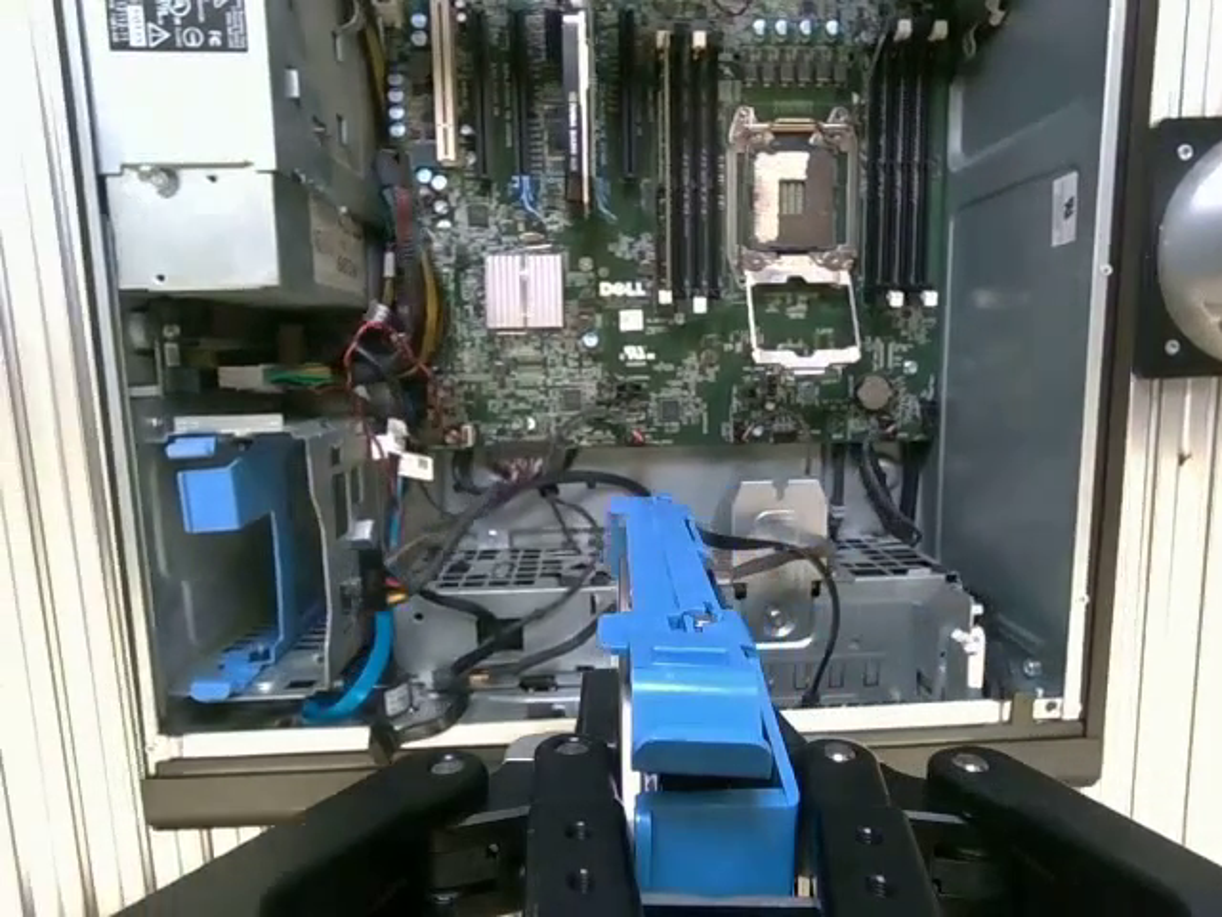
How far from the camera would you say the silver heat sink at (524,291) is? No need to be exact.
436 mm

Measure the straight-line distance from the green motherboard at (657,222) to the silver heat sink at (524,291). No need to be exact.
88 mm

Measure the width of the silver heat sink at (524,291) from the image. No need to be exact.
45 mm

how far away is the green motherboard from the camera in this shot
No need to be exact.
441 mm

